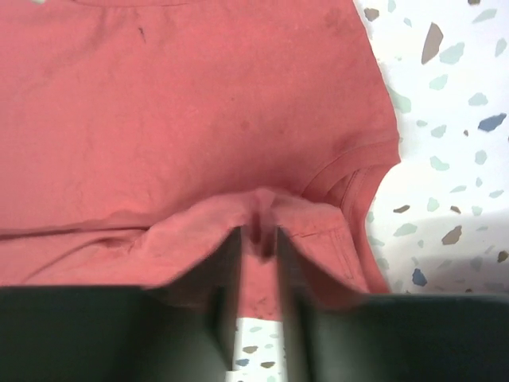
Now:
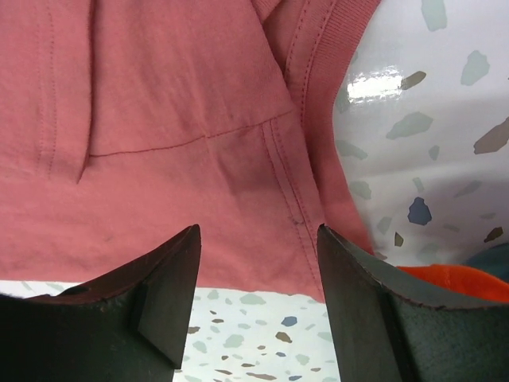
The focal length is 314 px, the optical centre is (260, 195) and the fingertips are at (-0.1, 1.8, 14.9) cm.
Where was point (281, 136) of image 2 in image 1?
[339, 236]
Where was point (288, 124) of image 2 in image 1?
[343, 229]
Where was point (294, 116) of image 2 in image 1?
[346, 226]
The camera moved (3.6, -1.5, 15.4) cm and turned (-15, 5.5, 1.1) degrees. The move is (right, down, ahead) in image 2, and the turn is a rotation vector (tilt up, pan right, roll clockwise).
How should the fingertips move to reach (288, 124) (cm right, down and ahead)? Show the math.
Same point in image 1: (343, 229)
Lens distortion: small
Without the rotation = (343, 229) rotated by (15, -5.5, -1.1) degrees = (312, 145)
Shift in x = 312 - 288 = 24 px
Pixels from centre = 312 - 260 = 52 px
Depth = (focal length * move right - pixels from centre * move ahead) / shift = (314 * 3.6 - 52 * 15.4) / 24 = (1130.4 - 800.8) / 24 = 329.6 / 24 = 13.7 cm
Right of the camera = (x - centre x) * depth / focal length = (288 - 260) * 13.7 / 314 = 1.2 cm
Down from the camera = (y - centre y) * depth / focal length = (124 - 195) * 13.7 / 314 = -3.1 cm
From the fingertips = (right, down, depth) - fingertips = (1.2, -3.1, 13.7) - (-0.1, 1.8, 14.9) = (1.3, -4.9, -1.2) cm
Would closing now pinch that exact spot? no
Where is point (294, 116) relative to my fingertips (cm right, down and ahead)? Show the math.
Same point in image 1: (346, 226)
Lens distortion: small
Without the rotation = (346, 226) rotated by (15, -5.5, -1.1) degrees = (315, 142)
Shift in y = 142 - 116 = 26 px
Pixels from centre = 142 - 195 = -53 px
Depth = (focal length * move down - pixels from centre * move ahead) / shift = (314 * (-1.5) - (-53) * 15.4) / 26 = (-471 - (-816.2)) / 26 = 345.2 / 26 = 13.3 cm
Right of the camera = (x - centre x) * depth / focal length = (294 - 260) * 13.3 / 314 = 1.4 cm
Down from the camera = (y - centre y) * depth / focal length = (116 - 195) * 13.3 / 314 = -3.3 cm
From the fingertips = (right, down, depth) - fingertips = (1.4, -3.3, 13.3) - (-0.1, 1.8, 14.9) = (1.5, -5.1, -1.6) cm
Would closing now pinch that exact spot? no
